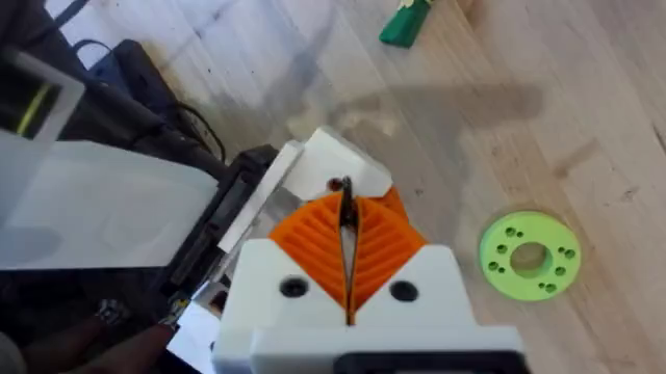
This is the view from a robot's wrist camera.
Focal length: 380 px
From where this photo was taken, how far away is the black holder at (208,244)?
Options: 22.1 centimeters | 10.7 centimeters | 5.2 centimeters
22.1 centimeters
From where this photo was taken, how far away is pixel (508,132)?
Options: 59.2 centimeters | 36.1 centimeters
36.1 centimeters
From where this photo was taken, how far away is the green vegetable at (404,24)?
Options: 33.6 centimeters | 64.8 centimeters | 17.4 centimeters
33.6 centimeters
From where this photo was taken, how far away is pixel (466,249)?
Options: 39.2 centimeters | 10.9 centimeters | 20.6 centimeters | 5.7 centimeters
39.2 centimeters
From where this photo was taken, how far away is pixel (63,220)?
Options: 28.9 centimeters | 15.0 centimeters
15.0 centimeters
